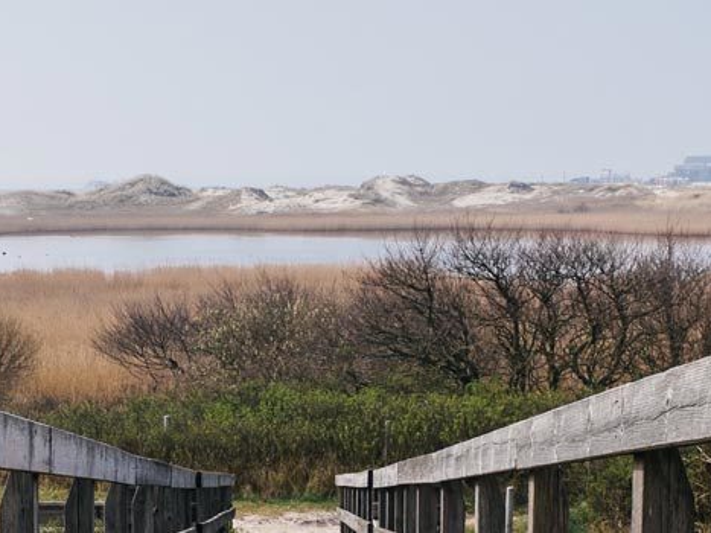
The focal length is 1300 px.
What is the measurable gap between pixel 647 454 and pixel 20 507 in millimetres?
1683

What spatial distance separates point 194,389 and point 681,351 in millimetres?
7660

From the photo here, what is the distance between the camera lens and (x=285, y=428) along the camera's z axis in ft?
51.9

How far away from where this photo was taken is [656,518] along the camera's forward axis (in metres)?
2.51

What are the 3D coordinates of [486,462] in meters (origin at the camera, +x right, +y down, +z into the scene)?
(0.40, 0.59, 3.98)

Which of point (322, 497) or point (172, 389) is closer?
point (322, 497)

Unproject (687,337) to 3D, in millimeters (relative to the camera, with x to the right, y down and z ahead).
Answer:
(5164, 1104, 20561)

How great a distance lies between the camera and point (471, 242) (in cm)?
2229

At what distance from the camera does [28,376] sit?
22.3m

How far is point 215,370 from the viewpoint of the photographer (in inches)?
899

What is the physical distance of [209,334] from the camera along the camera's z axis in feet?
76.0

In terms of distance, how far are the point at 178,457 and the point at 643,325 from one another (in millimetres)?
8510

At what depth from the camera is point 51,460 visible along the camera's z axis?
11.7 ft

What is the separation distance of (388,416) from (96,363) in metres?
10.2

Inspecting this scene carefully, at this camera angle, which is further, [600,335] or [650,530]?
[600,335]

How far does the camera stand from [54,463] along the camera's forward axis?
360 cm

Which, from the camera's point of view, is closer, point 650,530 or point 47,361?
point 650,530

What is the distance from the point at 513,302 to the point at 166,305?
348 inches

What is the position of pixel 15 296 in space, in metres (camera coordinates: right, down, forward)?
(-9.45, 0.83, 35.92)

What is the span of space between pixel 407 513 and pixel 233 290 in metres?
20.7

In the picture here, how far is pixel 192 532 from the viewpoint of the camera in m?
7.49

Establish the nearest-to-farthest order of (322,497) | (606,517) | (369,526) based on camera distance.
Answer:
1. (369,526)
2. (606,517)
3. (322,497)

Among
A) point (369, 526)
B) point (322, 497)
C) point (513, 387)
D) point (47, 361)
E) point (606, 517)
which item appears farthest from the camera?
point (47, 361)
